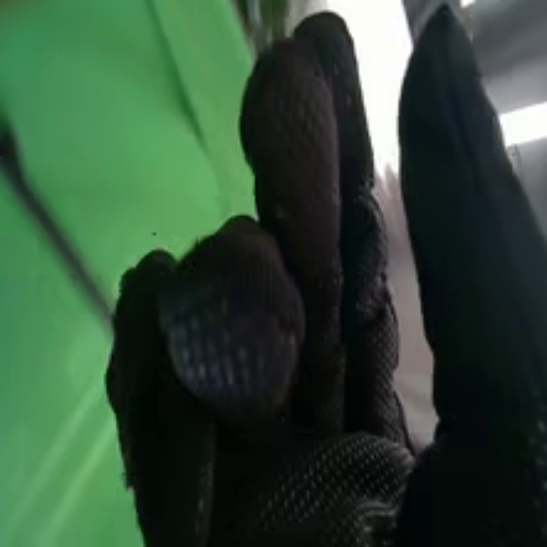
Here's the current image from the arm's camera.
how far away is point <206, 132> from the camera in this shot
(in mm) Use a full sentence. The estimated depth of point <206, 132> from the camera is 1295 mm.
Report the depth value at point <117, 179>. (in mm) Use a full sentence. Looking through the camera, point <117, 179> is about 1107 mm away.
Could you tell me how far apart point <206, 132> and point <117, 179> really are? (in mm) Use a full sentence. The segment joining point <206, 132> and point <117, 179> has a length of 394 mm.
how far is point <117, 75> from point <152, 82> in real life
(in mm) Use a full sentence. The straight-line distance between point <152, 82> and point <117, 75> is 128 mm.
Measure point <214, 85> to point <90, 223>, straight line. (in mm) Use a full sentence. The distance from point <214, 85> to point <90, 223> is 623 mm.
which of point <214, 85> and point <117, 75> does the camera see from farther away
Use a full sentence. Of point <214, 85> and point <117, 75>, the one with the larger depth is point <214, 85>.
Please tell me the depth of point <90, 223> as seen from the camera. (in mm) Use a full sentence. From the lens, point <90, 223> is about 1060 mm away.
